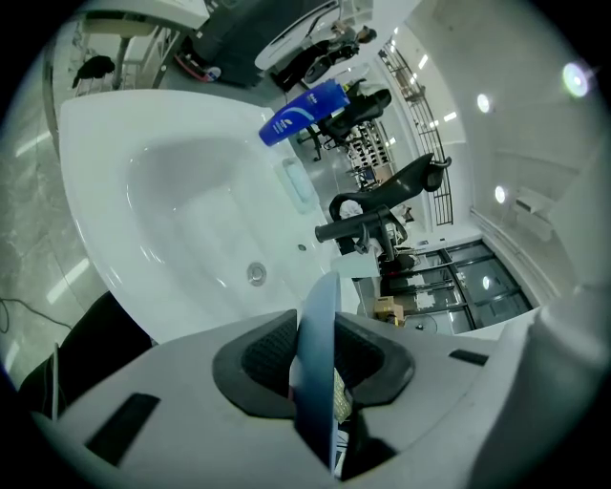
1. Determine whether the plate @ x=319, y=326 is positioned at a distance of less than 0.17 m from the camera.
Yep.
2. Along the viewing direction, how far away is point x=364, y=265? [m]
0.35 m.
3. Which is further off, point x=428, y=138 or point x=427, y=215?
Point x=427, y=215.
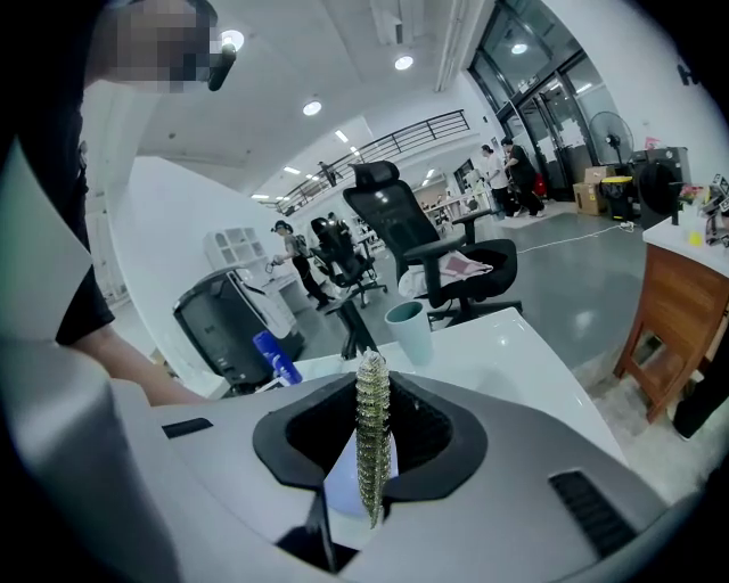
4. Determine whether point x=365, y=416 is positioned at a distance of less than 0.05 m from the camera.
Nope.
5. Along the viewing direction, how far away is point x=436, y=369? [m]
0.31 m.
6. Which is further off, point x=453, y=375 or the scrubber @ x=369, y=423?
Point x=453, y=375.
